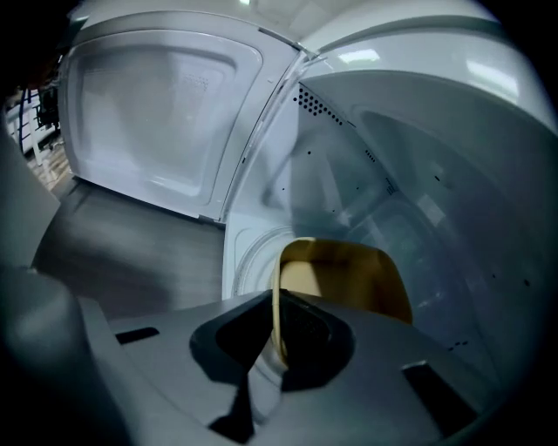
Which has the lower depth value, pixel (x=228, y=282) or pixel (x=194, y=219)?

pixel (x=228, y=282)

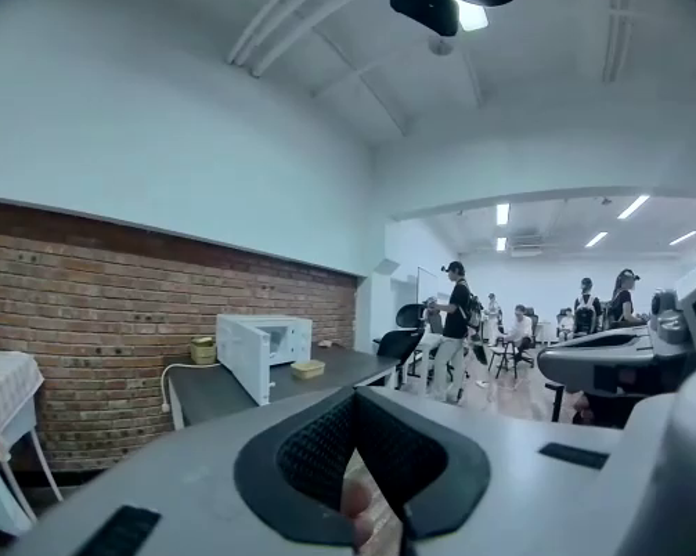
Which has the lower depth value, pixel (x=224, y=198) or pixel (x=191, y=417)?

pixel (x=191, y=417)

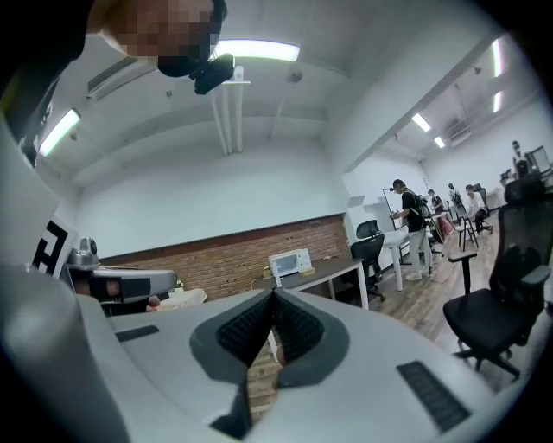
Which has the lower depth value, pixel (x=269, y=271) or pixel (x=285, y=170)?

pixel (x=269, y=271)

